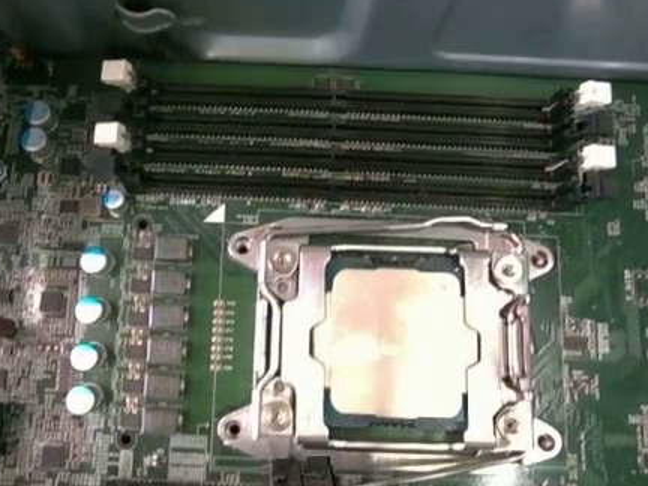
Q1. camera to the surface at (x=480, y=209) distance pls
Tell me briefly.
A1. Roughly 19.7cm from the viewpoint.

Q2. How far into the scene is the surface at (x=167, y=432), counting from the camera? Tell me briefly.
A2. Maybe 16.6cm.

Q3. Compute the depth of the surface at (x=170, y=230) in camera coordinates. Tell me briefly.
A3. Estimated at 18.5cm.

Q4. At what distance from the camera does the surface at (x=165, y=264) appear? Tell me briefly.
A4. Somewhere near 18.1cm.

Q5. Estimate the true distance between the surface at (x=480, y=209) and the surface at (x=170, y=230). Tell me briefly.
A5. About 9.9cm.

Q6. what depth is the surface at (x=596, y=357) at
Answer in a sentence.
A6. Its depth is about 19.3cm.

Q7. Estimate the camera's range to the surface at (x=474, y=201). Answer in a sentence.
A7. Its depth is about 19.6cm.

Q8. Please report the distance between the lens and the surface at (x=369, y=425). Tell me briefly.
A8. Approximately 17.9cm.

